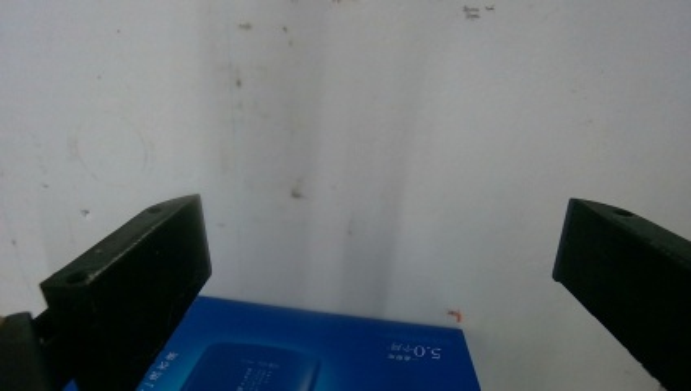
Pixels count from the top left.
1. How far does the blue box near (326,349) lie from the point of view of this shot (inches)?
It's about 8.4 inches away.
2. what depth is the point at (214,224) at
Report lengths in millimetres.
It's 241 millimetres away.
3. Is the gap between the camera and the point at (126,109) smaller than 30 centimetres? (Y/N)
Y
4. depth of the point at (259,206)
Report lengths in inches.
9.2 inches.
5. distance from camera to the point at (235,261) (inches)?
Depth: 9.7 inches.
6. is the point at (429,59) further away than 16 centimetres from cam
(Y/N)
Y
